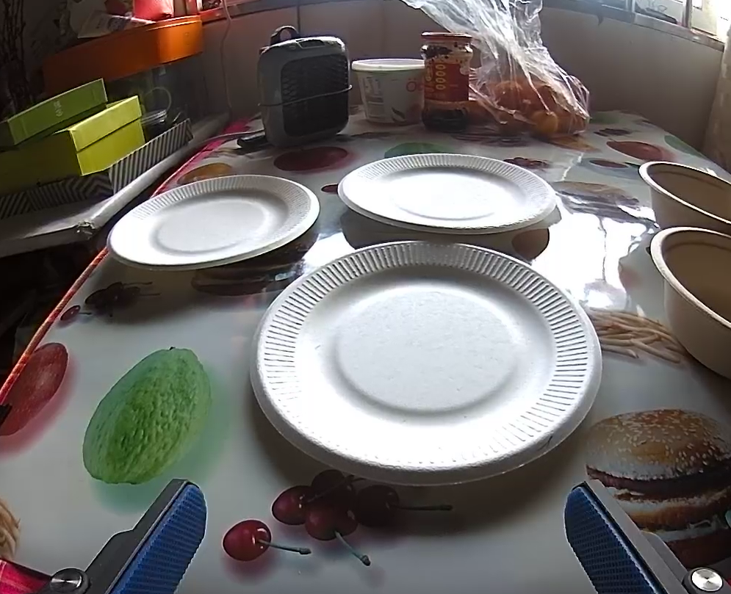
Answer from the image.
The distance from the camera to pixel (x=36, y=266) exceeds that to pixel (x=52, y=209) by 26.2 centimeters.
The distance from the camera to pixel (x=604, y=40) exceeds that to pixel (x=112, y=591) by 61.0 centimeters.
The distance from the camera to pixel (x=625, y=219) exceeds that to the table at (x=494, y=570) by 21.4 centimeters.
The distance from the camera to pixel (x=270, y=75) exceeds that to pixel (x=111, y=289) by 16.1 centimeters.
